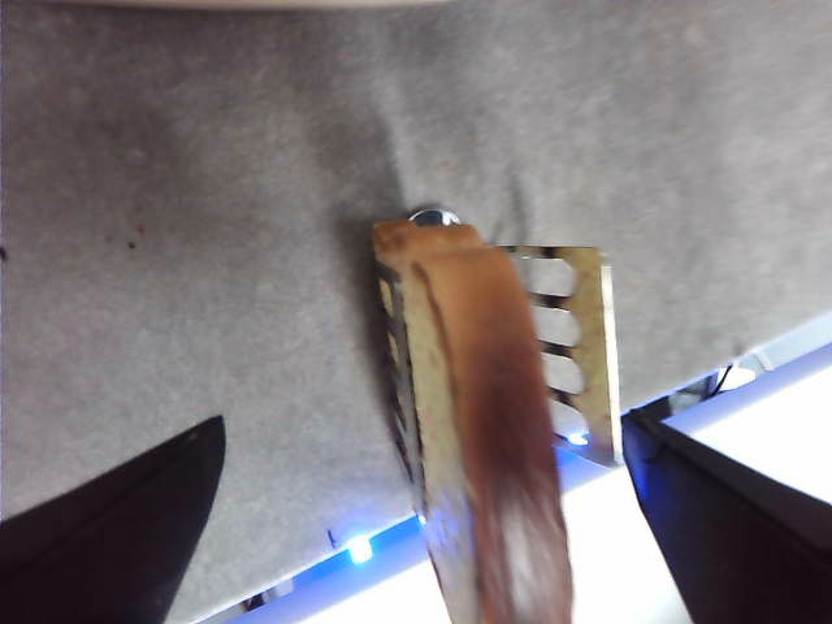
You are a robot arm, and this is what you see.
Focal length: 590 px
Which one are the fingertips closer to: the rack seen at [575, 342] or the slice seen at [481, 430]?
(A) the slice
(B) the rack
A
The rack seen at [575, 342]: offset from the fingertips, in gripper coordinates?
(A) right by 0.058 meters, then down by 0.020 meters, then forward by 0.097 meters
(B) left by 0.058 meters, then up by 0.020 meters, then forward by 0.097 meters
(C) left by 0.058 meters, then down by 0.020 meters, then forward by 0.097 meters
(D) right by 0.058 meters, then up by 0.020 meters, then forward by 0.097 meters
A
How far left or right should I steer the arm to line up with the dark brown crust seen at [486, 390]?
right by 0.011 meters
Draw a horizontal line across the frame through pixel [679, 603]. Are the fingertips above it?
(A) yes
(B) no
A
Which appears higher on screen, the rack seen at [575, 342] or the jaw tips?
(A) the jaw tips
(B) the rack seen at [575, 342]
B
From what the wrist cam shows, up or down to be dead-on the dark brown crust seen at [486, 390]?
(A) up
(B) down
A
